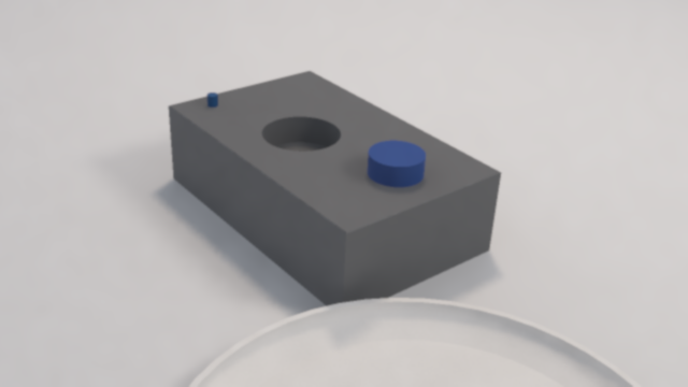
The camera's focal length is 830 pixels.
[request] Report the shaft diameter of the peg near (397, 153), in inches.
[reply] 1 inch.
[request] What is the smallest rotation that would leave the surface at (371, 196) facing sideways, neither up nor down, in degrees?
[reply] 90 degrees.
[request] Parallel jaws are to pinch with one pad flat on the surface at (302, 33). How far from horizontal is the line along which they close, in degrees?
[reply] 90 degrees.
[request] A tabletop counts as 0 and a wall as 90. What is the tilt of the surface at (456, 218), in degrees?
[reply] 90 degrees.
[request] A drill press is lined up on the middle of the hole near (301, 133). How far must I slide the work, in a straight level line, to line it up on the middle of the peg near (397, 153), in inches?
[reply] 2 inches.
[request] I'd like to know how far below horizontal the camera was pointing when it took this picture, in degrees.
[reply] 30 degrees.
